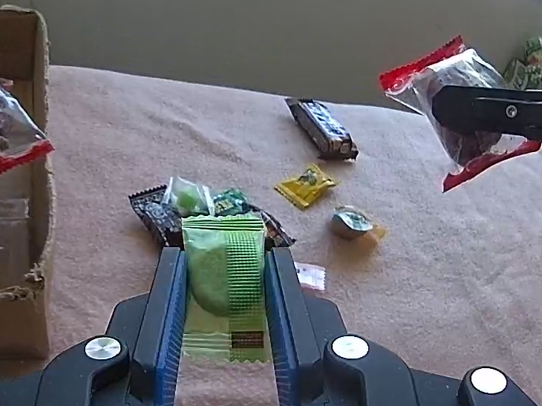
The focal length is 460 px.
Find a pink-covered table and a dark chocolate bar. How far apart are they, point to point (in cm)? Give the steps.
Pink-covered table: at (458, 304), depth ≈ 27.7 cm
Dark chocolate bar: at (321, 130), depth ≈ 38.4 cm
Offset across the image ≈ 14.9 cm
Depth offset = 38.4 - 27.7 = 10.7 cm
Distance = √(offset across the image² + depth offset²) = √(14.9² + 10.7²) = 18.3 cm
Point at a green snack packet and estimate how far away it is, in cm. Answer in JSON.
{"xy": [224, 289], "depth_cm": 12.1}
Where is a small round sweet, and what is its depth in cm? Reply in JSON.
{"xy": [354, 224], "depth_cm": 29.3}
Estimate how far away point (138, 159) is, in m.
0.319
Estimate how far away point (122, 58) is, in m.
0.829
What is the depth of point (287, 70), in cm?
90.6
